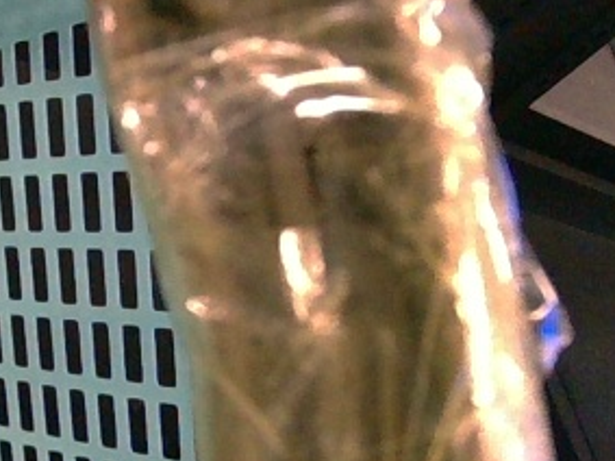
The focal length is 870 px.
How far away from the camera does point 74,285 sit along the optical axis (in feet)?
1.039

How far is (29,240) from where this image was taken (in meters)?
0.333

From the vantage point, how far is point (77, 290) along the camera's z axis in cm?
32.0

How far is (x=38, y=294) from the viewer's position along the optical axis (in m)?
0.333

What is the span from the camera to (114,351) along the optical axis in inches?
12.19

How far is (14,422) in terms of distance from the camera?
35.1 cm

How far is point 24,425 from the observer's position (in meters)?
0.347
